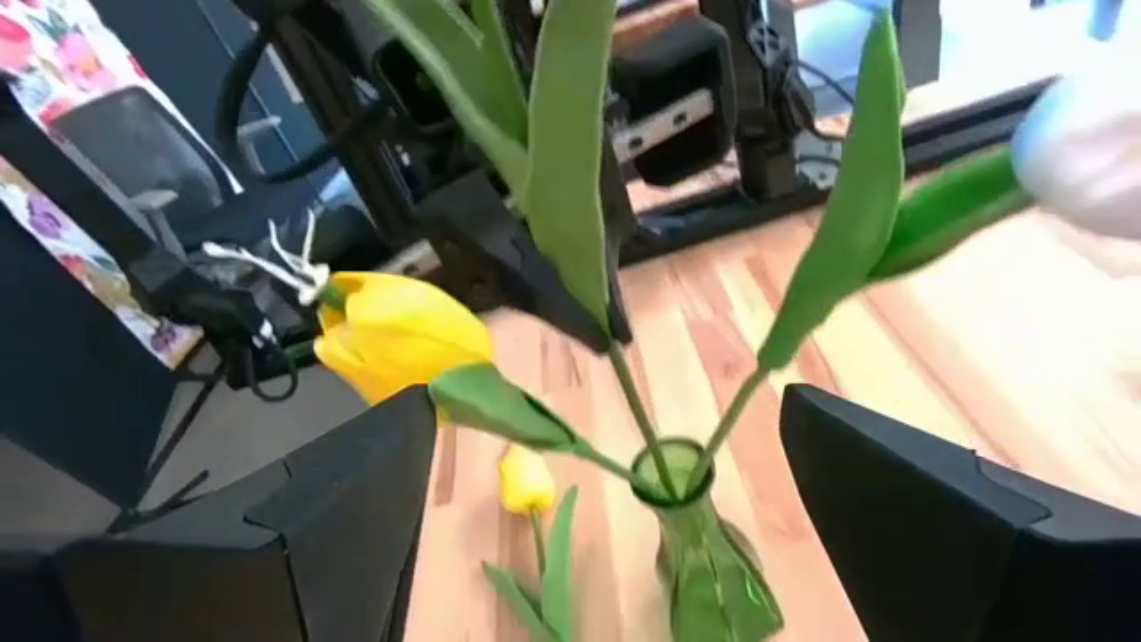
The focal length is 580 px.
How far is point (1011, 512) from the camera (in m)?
0.062
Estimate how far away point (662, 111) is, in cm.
22.1
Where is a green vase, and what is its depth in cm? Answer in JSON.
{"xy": [722, 603], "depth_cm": 27.9}
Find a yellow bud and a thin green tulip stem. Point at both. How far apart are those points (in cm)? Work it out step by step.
Yellow bud: pixel (525, 475), depth ≈ 39.5 cm
Thin green tulip stem: pixel (537, 518), depth ≈ 39.4 cm
Difference in the image plane ≈ 3.0 cm
Depth difference = 39.5 - 39.4 = 0.1 cm
Distance = √(difference in the image plane² + depth difference²) = √(3.0² + 0.1²) = 3.0 cm
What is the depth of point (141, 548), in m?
0.040
